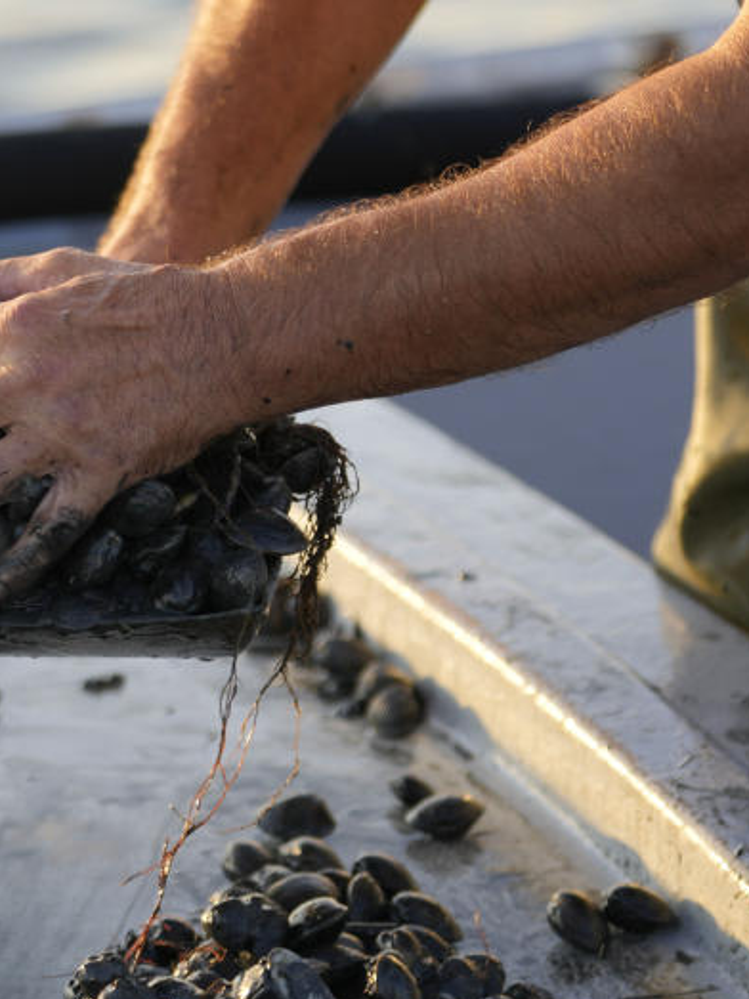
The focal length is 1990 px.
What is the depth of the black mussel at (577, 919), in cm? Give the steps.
Edge pixels: (579, 891), (579, 952)
True size ≈ 7.3 cm
Size in the image = 952 − 891 = 61 px
Depth = focal length × true size / size in the image = 1990 × 7.3 / 61 = 238.1 cm
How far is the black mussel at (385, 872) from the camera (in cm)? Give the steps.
Edge pixels: (362, 855), (409, 891)
True size ≈ 7.2 cm
Size in the image = √((409 − 362)² + (891 − 855)²) = 59 px
Depth = focal length × true size / size in the image = 1990 × 7.2 / 59 = 242.8 cm
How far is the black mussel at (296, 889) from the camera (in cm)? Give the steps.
Edge pixels: (266, 898), (331, 877)
True size ≈ 7.9 cm
Size in the image = √((331 − 266)² + (898 − 877)²) = 68 px
Depth = focal length × true size / size in the image = 1990 × 7.9 / 68 = 231.2 cm
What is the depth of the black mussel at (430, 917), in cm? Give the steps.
Edge pixels: (389, 905), (462, 933)
True size ≈ 9.2 cm
Size in the image = √((462 − 389)² + (933 − 905)²) = 78 px
Depth = focal length × true size / size in the image = 1990 × 9.2 / 78 = 234.7 cm
